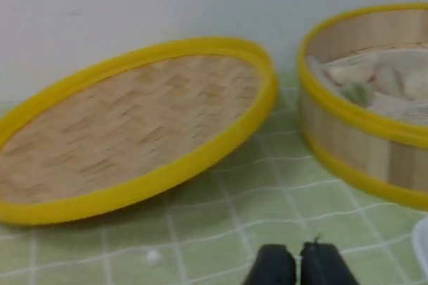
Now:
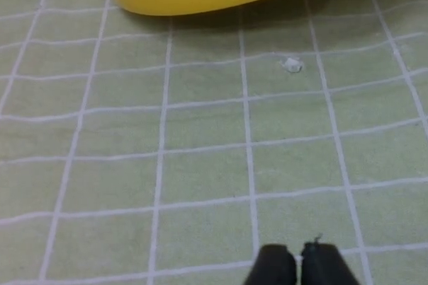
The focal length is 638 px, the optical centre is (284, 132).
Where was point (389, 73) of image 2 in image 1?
[239, 260]
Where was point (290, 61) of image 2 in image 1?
[151, 254]
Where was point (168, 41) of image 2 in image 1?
[32, 241]
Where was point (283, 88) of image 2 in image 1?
[145, 282]
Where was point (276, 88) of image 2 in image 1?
[139, 284]
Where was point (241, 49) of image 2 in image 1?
[104, 245]
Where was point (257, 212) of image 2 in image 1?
out of view
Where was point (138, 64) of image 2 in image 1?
[4, 268]
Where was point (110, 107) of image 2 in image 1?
out of view
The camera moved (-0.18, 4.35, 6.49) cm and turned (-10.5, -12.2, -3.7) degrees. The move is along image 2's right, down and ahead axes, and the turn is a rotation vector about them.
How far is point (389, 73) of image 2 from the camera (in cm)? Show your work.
Match in image 1: (239, 260)
Lens distortion: small
Without the rotation = (239, 260) rotated by (10.5, 12.2, 3.7) degrees = (371, 143)
Parallax in y = 143 - 73 = 70 px
Pixels from centre = 143 - 132 = 11 px
Depth = (focal length × move down - pixels from centre × move ahead) / parallax = (638 × 4.35 - 11 × 6.49) / 70 = (2775.3 - 71.39) / 70 = 2703.91 / 70 = 38.6 cm
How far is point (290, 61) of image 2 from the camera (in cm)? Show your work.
Match in image 1: (151, 254)
Lens distortion: small
Without the rotation = (151, 254) rotated by (10.5, 12.2, 3.7) degrees = (286, 130)
Parallax in y = 130 - 61 = 69 px
Pixels from centre = 130 - 132 = -2 px
Depth = (focal length × move down - pixels from centre × move ahead) / parallax = (638 × 4.35 - (-2) × 6.49) / 69 = (2775.3 - (-12.98)) / 69 = 2788.28 / 69 = 40.4 cm
